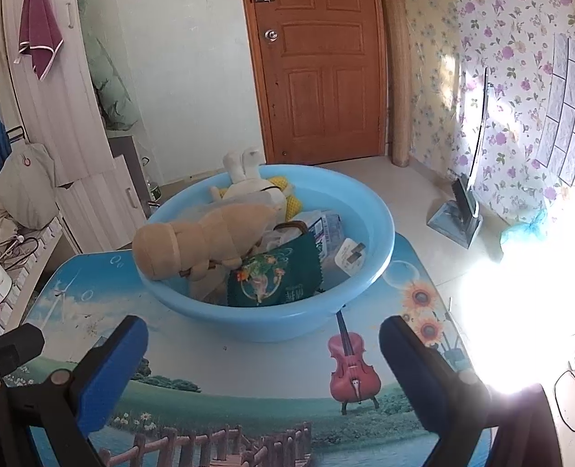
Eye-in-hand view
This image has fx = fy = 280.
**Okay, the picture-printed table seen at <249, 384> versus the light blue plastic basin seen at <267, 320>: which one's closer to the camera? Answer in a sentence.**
The light blue plastic basin is nearer the lens.

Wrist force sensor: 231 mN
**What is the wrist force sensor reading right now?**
The wrist force sensor reads 231 mN.

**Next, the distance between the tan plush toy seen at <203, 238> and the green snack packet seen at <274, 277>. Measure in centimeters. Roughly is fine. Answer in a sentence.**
The distance is about 6 cm.

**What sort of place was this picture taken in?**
A room inside a home

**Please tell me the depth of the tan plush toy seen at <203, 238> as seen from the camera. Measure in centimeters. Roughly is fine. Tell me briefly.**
Around 21 cm.

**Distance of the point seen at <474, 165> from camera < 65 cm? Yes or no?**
no

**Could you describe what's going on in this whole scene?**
A light blue basin holding soft toys and packets sits on a table decorated with a painted scene of a fence, flowers and a stringed instrument. Dark gripper parts show at the bottom of the view. Behind the table are a brown door, a pale cabinet and a wall with floral wallpaper.

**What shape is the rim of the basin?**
The rim of the basin is round.

